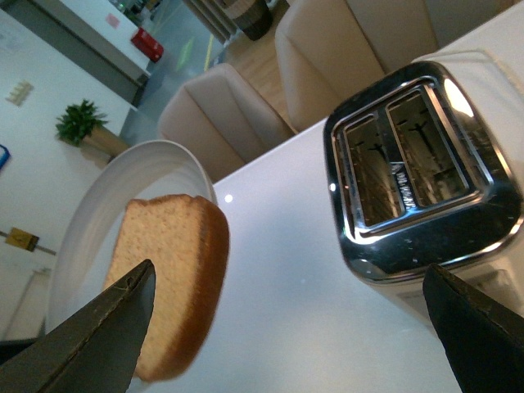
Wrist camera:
1. If the arm jogs its gripper a bit to the left in the camera image, does that move it away from or toward the bread at (176, 278)?
a. toward
b. away from
a
2. If fog creeps into the image from the bottom edge, which of the toaster at (421, 187) or the bread at (176, 278) is swallowed first?
a. the bread
b. the toaster
a
3. If the picture were mirrored vertically, on which side of the toaster at (421, 187) would the bread at (176, 278) show up, left or right?
a. left
b. right
a
4. Pushing the toaster at (421, 187) leftward: does that bring it nearer the image centre?
a. yes
b. no
a
